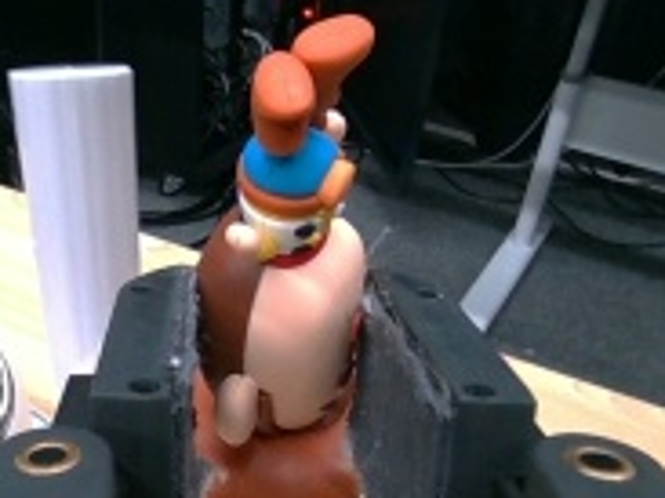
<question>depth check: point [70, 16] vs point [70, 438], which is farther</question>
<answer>point [70, 16]</answer>
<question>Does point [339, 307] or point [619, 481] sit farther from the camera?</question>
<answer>point [339, 307]</answer>
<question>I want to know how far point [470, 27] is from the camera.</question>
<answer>2001 millimetres</answer>
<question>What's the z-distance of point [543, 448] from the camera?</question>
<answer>74 millimetres</answer>
